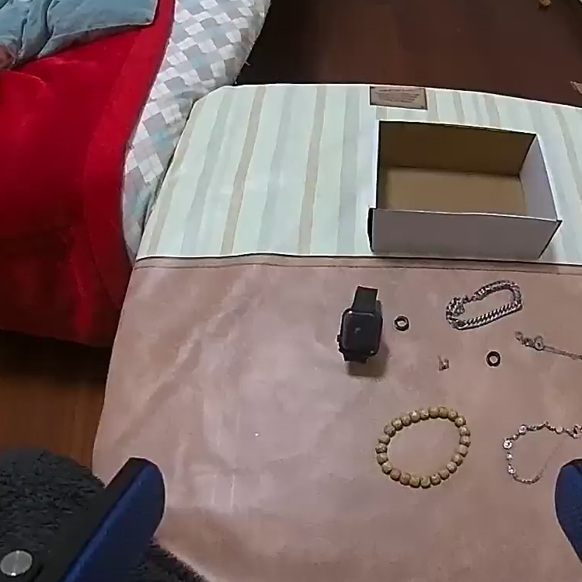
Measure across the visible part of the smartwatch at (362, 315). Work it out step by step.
Actual span: about 6.7 cm
Edge pixels: (355, 361), (367, 287)
Apparent span = sqrt((367 - 355)^2 + (361 - 287)^2) = 75 px
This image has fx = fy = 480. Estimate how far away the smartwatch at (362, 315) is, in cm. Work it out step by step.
Depth = focal length * actual span / apparent span = 480 * 6.7 / 75 = 42.9 cm
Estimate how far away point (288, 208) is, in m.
0.503
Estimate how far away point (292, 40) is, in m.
1.343
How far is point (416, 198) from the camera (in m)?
0.507
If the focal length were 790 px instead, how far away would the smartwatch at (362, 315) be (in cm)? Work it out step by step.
Depth = focal length * actual span / apparent span = 790 * 6.7 / 75 = 70.6 cm
